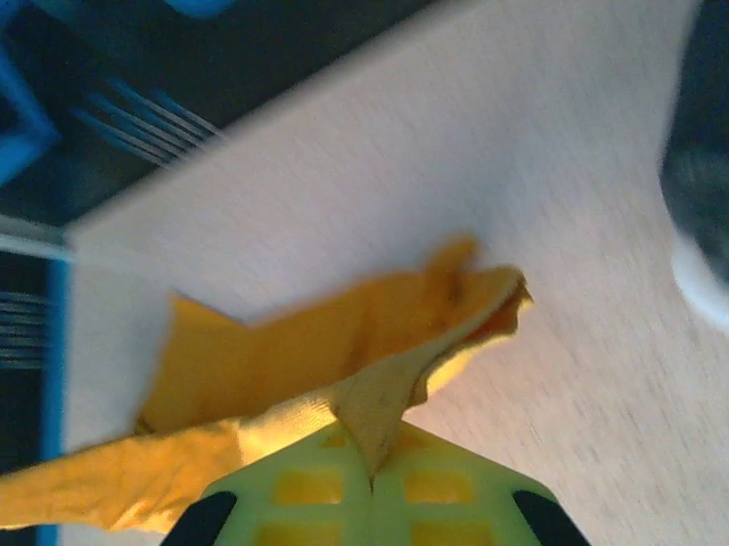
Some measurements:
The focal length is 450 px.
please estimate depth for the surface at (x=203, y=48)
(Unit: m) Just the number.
0.446
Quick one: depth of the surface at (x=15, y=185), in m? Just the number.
0.630
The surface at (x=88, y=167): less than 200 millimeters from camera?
No.
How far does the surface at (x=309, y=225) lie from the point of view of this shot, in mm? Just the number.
471
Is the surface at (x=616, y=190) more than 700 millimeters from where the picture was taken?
No.
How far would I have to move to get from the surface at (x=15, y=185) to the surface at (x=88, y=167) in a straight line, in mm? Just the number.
120
